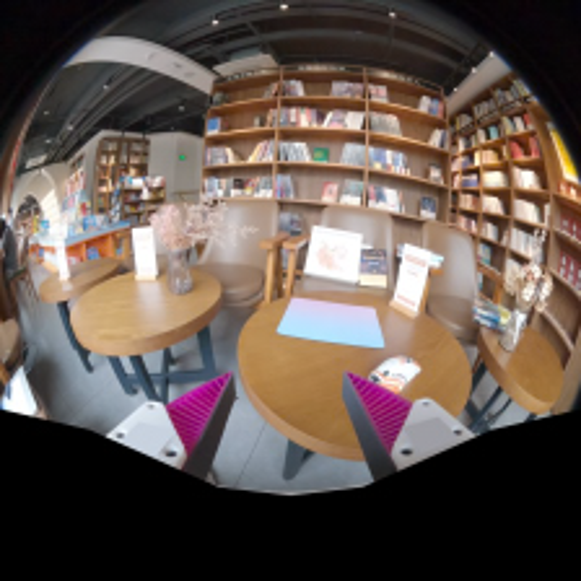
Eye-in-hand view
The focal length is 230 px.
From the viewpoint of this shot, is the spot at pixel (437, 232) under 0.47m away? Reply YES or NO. NO
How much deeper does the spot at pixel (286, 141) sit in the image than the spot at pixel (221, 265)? ~0.685m
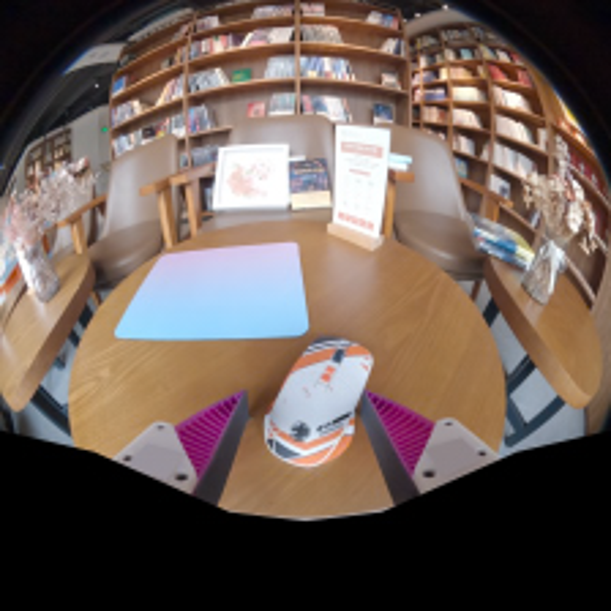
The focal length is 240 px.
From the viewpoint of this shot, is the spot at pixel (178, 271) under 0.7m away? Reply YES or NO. YES
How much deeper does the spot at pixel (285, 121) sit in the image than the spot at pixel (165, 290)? ~0.482m
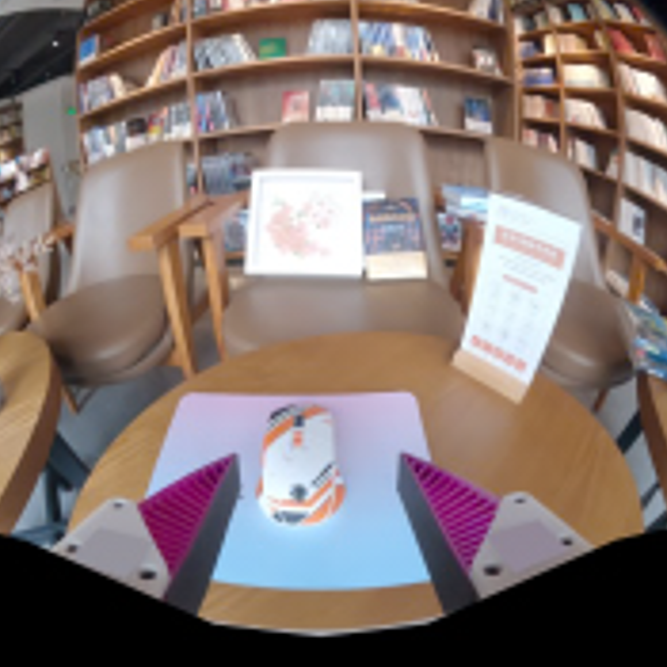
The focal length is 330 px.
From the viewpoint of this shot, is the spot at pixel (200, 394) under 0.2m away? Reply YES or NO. NO
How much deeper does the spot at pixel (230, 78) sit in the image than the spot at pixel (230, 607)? ~1.240m
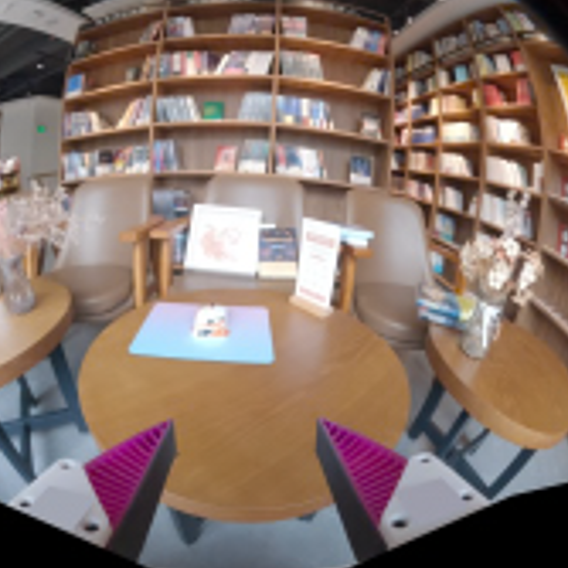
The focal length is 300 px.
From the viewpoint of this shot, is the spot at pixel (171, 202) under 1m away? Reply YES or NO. NO
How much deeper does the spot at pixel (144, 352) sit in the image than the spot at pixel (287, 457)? ~0.151m
